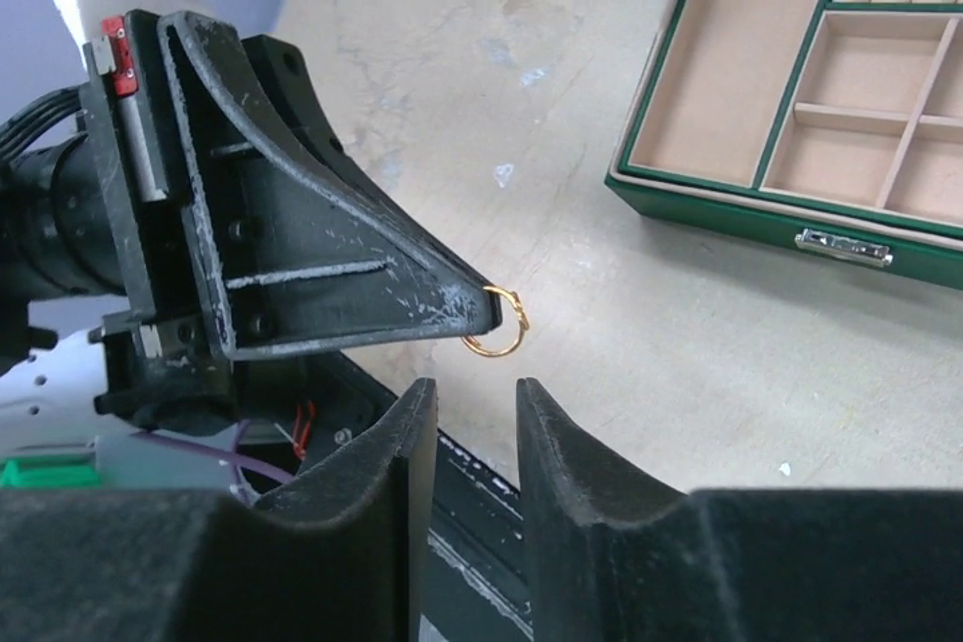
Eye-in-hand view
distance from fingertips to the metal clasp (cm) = 18
